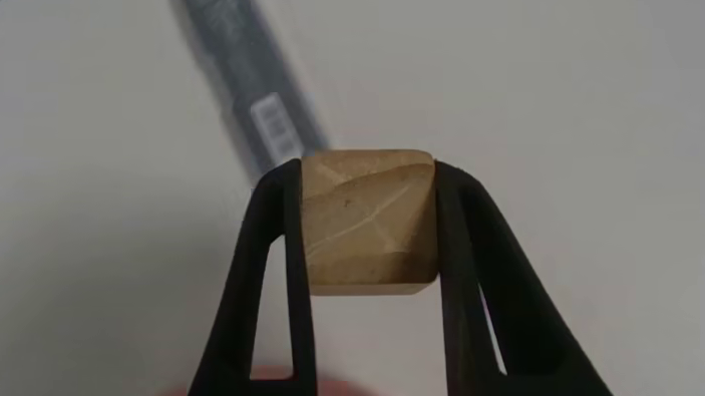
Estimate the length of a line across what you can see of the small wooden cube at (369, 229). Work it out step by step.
Real size ≈ 2.3 cm
Edge pixels: (368, 151), (370, 294)
Size in pixels = √((370 - 368)² + (294 - 151)²) = 143 px
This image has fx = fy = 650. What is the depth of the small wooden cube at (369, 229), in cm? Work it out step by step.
Distance from the camera = focal length × real size / size in pixels = 650 × 2.3 / 143 = 10.5 cm
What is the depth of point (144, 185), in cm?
32.7
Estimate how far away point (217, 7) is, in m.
0.331
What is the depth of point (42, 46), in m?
0.362
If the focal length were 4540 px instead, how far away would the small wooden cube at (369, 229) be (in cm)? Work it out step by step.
Distance from the camera = focal length × real size / size in pixels = 4540 × 2.3 / 143 = 73.0 cm
